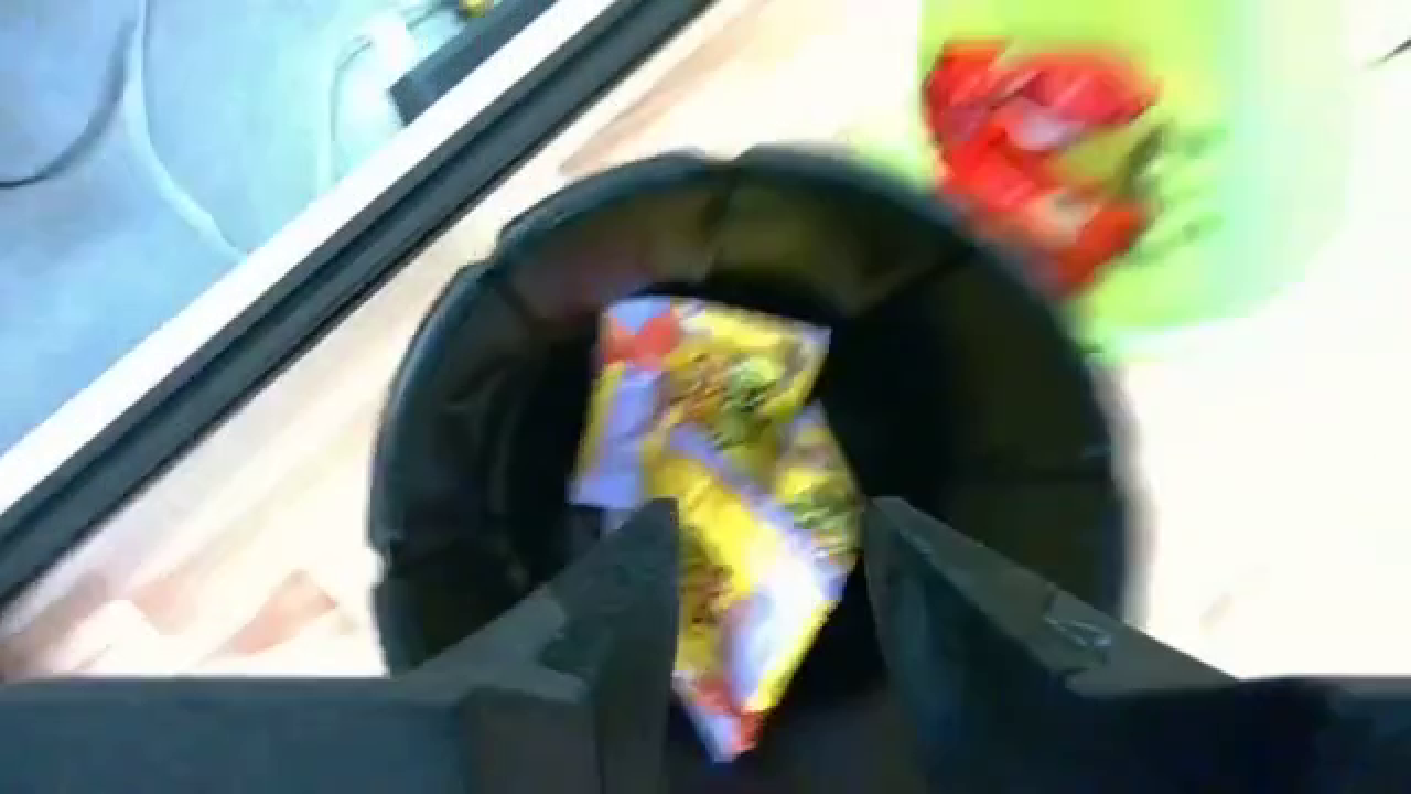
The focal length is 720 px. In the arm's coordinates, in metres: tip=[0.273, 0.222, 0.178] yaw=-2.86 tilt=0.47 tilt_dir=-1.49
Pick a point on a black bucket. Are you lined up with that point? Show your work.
Black bucket: pixel (997, 420)
Spot straight below the gripper: (705, 504)
Offset right in the picture: about 0.080 m
Offset up in the picture: about 0.025 m
Picture right, in the arm's axes = (cos(yaw), sin(yaw)) = (cos(-2.86), sin(-2.86)) = (-0.961, -0.278)
Picture up, in the arm's axes = (-sin(yaw), cos(yaw)) = (0.278, -0.961)
Move = offset right * picture right + offset up * picture up = 0.080 * (-0.961, -0.278) + 0.025 * (0.278, -0.961) = (-0.070, -0.046) m
New position = tip + move = (0.273, 0.222) + (-0.070, -0.046) = (0.203, 0.176) m
Distance to move = sqrt((-0.070)^2 + (-0.046)^2) = 0.084 m
Lined up (within 0.02 m)? 0.084 >= 0.02, so no
